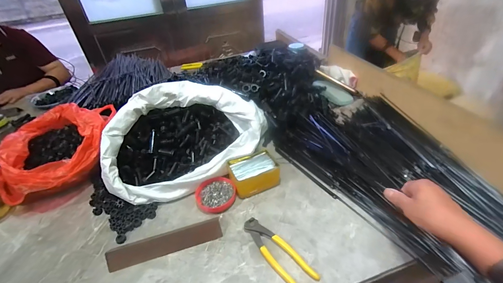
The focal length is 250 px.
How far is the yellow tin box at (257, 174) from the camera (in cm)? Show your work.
Edge pixels: (233, 182), (278, 164)
Physical span ~ 11.7 cm
Span in pixels = sqrt((278 - 233)**2 + (182 - 164)**2) = 48 px
Distance from the camera = focal length * physical span / span in pixels = 250 * 11.7 / 48 = 60.9 cm
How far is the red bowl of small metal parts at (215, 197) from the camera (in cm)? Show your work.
Edge pixels: (194, 195), (236, 195)
Physical span ~ 9.6 cm
Span in pixels = 236 - 194 = 42 px
Distance from the camera = focal length * physical span / span in pixels = 250 * 9.6 / 42 = 57.1 cm
